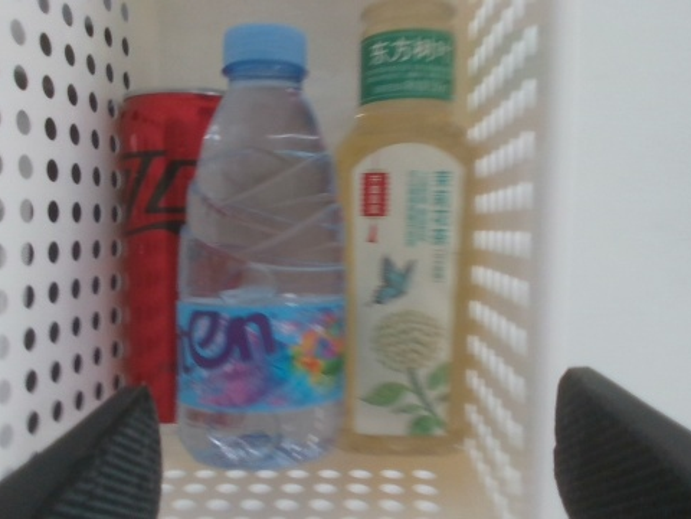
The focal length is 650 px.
> What's the distance from my viewpoint to the red can @ column 153, row 203? Roughly is fine.
~27 centimetres
> Depth check: is pixel column 242, row 165 in front of pixel column 639, row 221 from the camera's point of view?
yes
> Find the depth of pixel column 269, row 326. Roughly is fine.
~23 centimetres
> Check whether pixel column 648, row 420 lies at a greater depth than pixel column 366, row 130.
no
> Pixel column 82, row 264: more than 40 centimetres from the lens or not?
no
> How far is pixel column 264, row 322 to the red can @ column 153, row 203? Roughly is fine.
~8 centimetres
> What's the distance from my viewpoint to pixel column 264, row 322? Roughly is fine.
~23 centimetres
